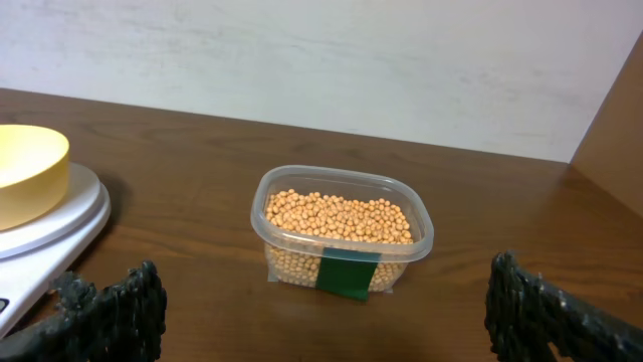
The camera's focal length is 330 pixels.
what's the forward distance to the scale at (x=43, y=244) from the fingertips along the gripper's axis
14.4 cm
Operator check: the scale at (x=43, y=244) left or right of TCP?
left
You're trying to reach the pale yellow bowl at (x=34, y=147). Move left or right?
left
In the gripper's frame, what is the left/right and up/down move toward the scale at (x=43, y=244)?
22.5 cm to the left / 8.7 cm down
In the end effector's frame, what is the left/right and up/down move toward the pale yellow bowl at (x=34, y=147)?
26.9 cm to the left / 2.8 cm down
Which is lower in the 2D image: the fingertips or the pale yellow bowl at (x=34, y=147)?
the fingertips
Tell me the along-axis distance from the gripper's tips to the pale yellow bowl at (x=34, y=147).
21.6 cm
